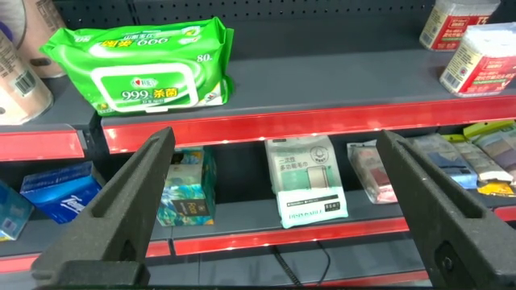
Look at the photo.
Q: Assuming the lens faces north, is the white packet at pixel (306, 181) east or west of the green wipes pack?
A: East.
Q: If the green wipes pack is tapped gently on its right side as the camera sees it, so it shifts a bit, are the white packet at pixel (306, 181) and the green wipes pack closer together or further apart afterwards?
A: Further apart.
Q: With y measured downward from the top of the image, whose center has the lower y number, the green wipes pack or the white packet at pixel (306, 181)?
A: The green wipes pack.
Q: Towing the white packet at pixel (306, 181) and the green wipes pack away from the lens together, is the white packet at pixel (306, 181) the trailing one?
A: No.
